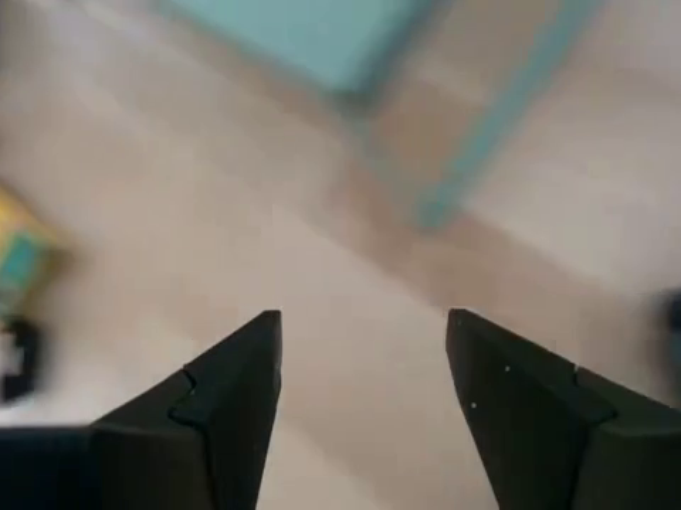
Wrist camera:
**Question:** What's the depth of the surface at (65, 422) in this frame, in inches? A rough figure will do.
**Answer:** I'd estimate 11in.

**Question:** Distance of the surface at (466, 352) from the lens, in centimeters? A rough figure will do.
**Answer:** Estimated at 10cm.

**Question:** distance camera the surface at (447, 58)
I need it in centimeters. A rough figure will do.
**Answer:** The surface at (447, 58) sits about 24cm away.

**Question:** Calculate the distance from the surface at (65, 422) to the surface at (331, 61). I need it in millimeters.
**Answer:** It's about 268mm.

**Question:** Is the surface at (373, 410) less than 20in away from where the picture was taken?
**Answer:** Yes

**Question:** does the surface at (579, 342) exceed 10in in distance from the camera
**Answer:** No

